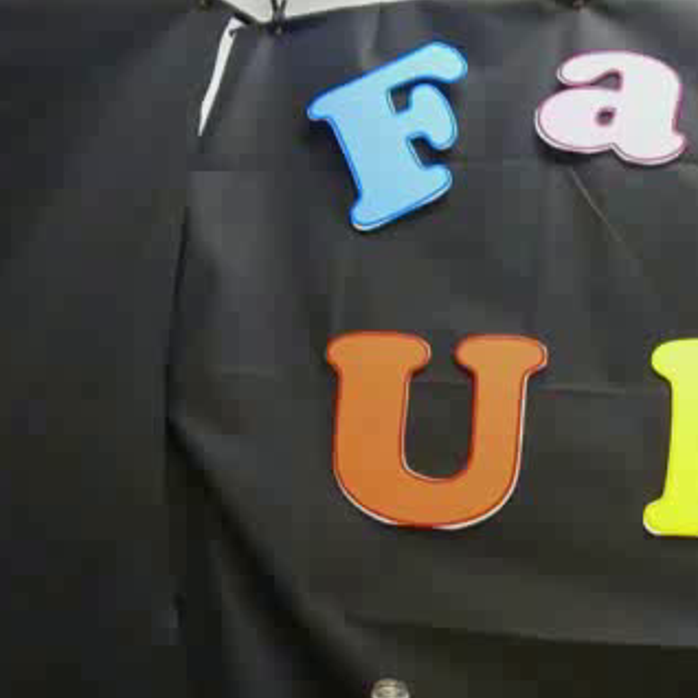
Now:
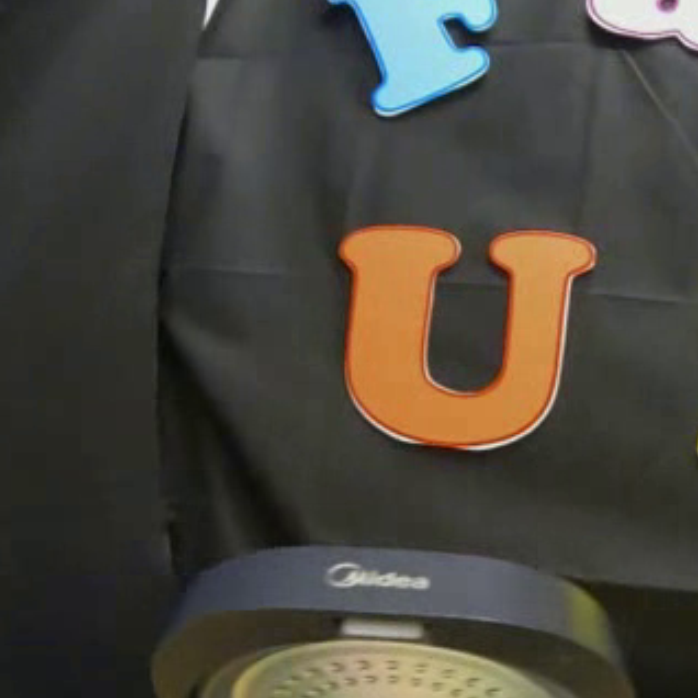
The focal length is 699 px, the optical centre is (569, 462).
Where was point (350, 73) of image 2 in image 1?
[329, 189]
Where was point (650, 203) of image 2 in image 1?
[594, 304]
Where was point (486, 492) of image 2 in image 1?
[459, 565]
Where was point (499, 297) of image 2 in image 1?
[465, 394]
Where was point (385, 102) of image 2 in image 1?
[361, 217]
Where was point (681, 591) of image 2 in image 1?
[634, 645]
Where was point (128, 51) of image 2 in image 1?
[132, 164]
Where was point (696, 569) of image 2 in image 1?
[648, 625]
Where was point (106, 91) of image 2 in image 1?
[114, 201]
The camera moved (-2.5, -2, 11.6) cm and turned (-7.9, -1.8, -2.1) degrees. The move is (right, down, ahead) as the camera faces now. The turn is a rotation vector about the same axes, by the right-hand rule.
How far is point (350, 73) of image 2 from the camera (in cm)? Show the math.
In image 1: (329, 189)
Lens distortion: too large to triangulate
Depth ≈ 79.2 cm
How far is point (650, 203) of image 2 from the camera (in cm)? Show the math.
In image 1: (594, 304)
Lens distortion: too large to triangulate
Depth ≈ 78.8 cm
